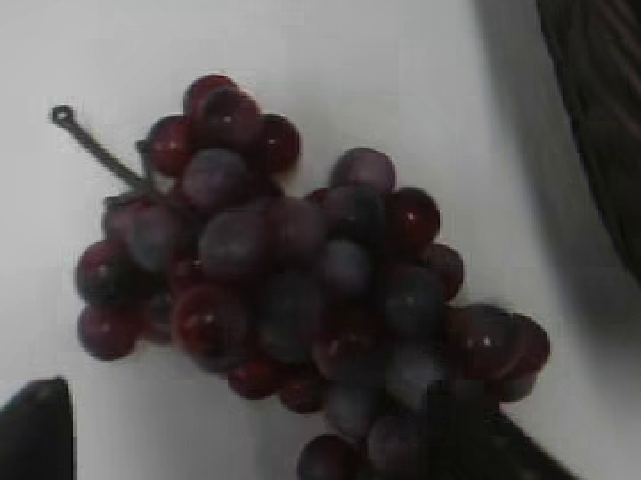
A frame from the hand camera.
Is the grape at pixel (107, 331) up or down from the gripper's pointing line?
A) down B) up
A)
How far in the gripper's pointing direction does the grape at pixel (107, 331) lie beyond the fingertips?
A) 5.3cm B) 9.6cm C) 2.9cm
B)
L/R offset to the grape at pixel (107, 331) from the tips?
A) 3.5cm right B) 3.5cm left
B)
